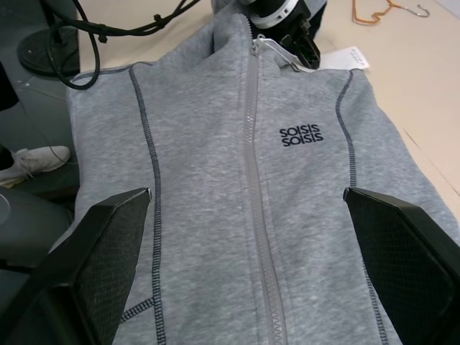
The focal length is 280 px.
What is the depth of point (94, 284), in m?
0.06
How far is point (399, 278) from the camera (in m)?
0.07
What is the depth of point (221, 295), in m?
0.20
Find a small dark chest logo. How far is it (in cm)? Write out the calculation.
Pixel: (305, 133)
Edges: (281, 137), (320, 132)
Size in pixels = sqrt((320 - 281)**2 + (137 - 132)**2) = 39 px
Physical size ~ 4.1 cm
Distance from the camera = focal length * physical size / size in pixels = 280 * 4.1 / 39 = 29.4 cm
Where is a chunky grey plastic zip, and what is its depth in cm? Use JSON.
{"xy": [274, 305], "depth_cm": 19.7}
